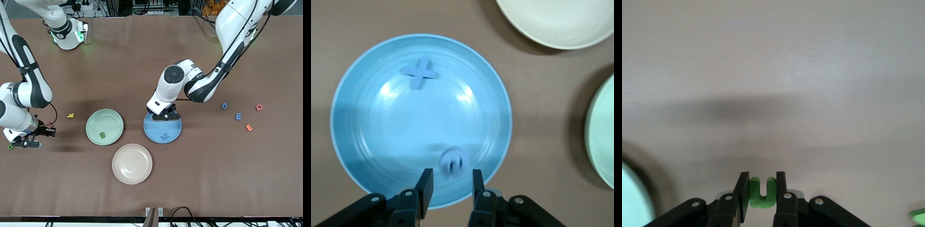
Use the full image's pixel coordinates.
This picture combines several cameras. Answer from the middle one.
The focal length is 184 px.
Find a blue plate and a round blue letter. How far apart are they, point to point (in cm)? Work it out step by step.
Blue plate: pixel (363, 156), depth ~ 21.0 cm
Round blue letter: pixel (454, 162), depth ~ 22.9 cm
Difference in the image plane ~ 10.4 cm
Depth difference = 22.9 - 21.0 = 1.9 cm
Distance = sqrt(difference in the image plane**2 + depth difference**2) = sqrt(10.4**2 + 1.9**2) = 10.6 cm
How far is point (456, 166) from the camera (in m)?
0.23
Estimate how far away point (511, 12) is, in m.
0.22
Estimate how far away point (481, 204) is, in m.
0.10
